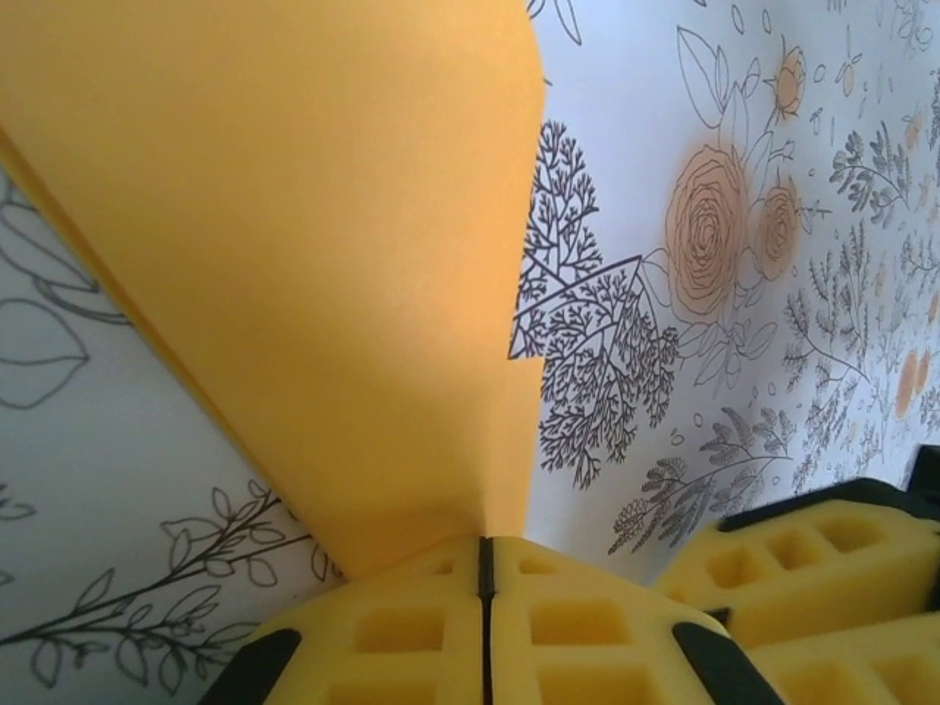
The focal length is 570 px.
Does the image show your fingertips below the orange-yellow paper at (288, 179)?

yes

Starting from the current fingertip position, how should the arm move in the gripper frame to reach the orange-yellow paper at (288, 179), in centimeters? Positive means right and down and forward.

-2.2, -6.2, -0.5

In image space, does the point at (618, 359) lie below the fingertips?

no

